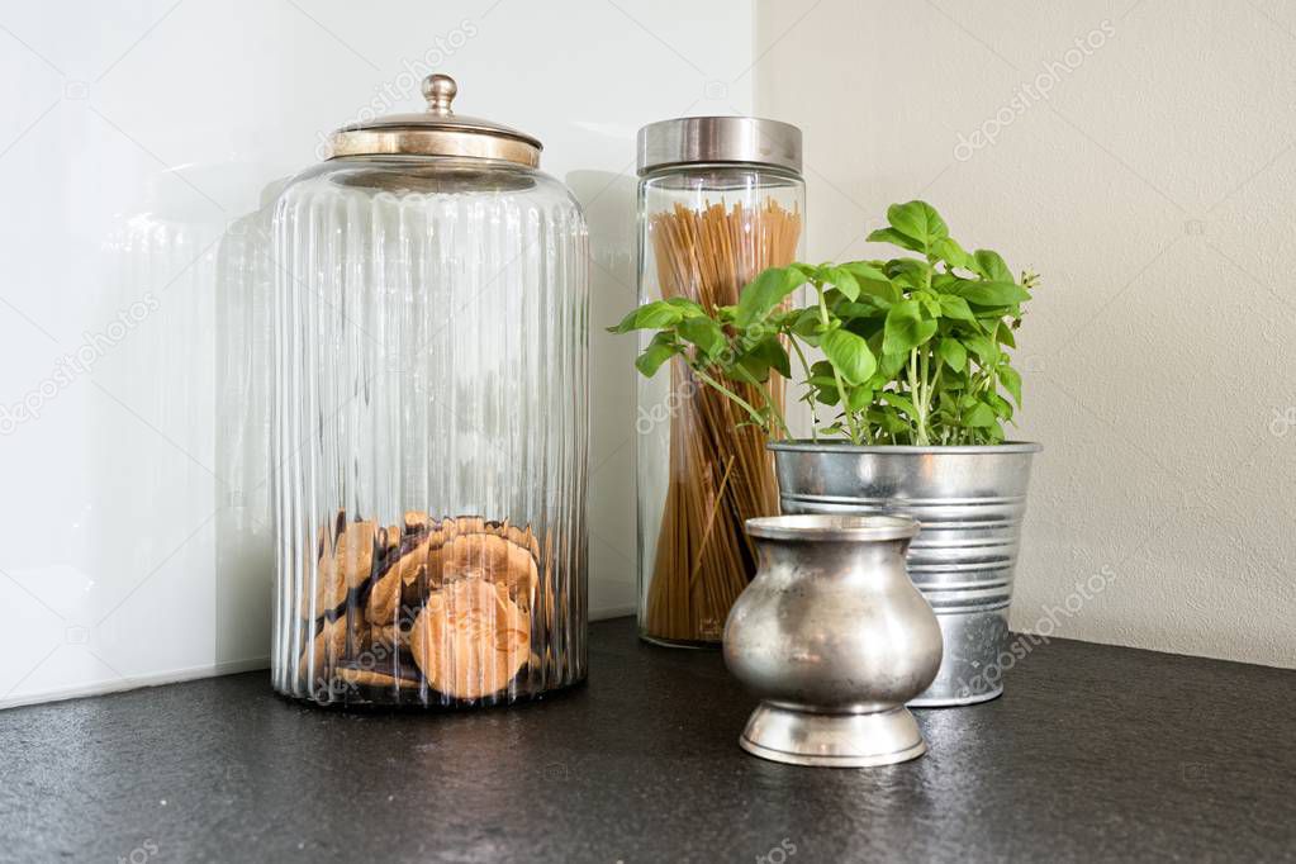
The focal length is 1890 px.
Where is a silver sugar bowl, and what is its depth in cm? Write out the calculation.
Location: (834, 640)
Edges: (829, 516), (836, 764)
Apparent size = sqrt((836 - 829)^2 + (764 - 516)^2) = 248 px
True size ≈ 11.2 cm
Depth = focal length * true size / apparent size = 1890 * 11.2 / 248 = 85.4 cm
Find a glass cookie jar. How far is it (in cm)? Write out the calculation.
Location: (427, 417)
Edges: (427, 707), (432, 75)
Apparent size = sqrt((432 - 427)^2 + (707 - 75)^2) = 632 px
True size ≈ 32.7 cm
Depth = focal length * true size / apparent size = 1890 * 32.7 / 632 = 97.8 cm
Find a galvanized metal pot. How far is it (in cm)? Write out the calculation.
Location: (946, 540)
Edges: (865, 447), (1001, 691)
Apparent size = sqrt((1001 - 865)^2 + (691 - 447)^2) = 279 px
True size ≈ 14.1 cm
Depth = focal length * true size / apparent size = 1890 * 14.1 / 279 = 95.5 cm
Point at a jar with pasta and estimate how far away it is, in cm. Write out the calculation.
Location: (679, 416)
Edges: (687, 645), (726, 117)
Apparent size = sqrt((726 - 687)^2 + (645 - 117)^2) = 529 px
True size ≈ 31.2 cm
Depth = focal length * true size / apparent size = 1890 * 31.2 / 529 = 111.5 cm
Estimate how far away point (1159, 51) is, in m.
1.099
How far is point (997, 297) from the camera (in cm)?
94.0
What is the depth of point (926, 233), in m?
0.972
